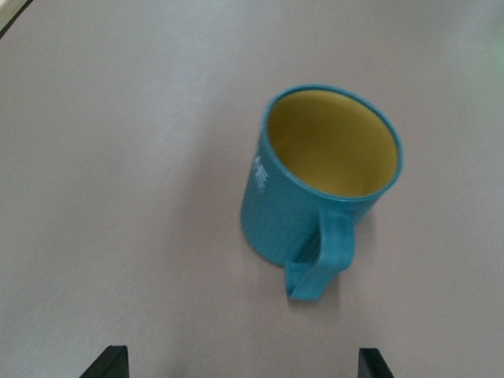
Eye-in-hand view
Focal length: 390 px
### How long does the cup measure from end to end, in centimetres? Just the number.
11.6

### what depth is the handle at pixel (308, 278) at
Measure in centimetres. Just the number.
21.5

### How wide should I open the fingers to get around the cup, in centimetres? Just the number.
6.6

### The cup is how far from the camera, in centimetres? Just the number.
25.9

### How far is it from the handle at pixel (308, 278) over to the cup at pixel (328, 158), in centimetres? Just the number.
8.6

